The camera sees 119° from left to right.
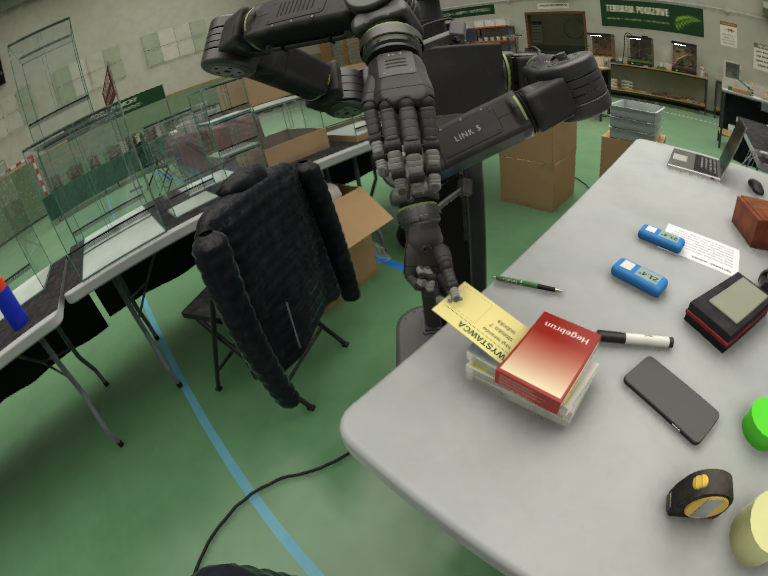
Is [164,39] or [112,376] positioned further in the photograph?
[164,39]

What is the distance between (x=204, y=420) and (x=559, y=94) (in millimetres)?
1665

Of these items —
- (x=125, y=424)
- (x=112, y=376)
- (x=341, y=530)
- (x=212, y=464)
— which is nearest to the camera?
(x=341, y=530)

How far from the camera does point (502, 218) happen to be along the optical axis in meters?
2.461

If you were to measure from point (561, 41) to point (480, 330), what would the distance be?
14495 millimetres

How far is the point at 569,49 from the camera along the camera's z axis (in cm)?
1012.1

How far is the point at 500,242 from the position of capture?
220.7 centimetres

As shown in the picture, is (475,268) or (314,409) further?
(314,409)

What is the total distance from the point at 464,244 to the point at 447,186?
19.6 cm

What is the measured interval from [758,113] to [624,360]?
6299 millimetres

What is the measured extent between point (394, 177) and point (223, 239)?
0.712 metres

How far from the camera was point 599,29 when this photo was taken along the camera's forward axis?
21.191ft

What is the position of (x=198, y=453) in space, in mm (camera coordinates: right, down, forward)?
(-757, 676, 1282)

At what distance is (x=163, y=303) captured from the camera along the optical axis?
2308 millimetres

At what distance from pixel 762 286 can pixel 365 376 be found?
1.396 meters

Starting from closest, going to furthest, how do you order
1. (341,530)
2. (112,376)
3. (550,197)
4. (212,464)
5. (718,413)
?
(718,413) → (341,530) → (212,464) → (112,376) → (550,197)

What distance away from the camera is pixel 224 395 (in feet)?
5.038

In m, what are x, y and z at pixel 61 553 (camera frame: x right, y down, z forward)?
(-1.352, 1.113, 0.836)

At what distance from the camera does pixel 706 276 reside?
0.565m

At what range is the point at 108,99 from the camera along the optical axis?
14.882 ft

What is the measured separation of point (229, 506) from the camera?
1.082 m

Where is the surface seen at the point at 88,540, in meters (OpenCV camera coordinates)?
(-1.203, 1.028, 0.914)

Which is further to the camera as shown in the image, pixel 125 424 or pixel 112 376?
pixel 112 376
